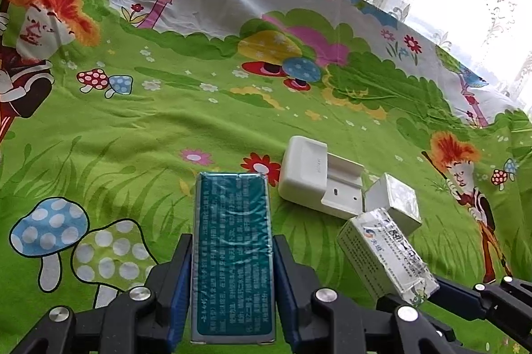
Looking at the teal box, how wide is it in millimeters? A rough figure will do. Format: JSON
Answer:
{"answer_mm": 29}
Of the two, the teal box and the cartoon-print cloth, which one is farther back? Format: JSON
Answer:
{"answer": "cartoon-print cloth"}
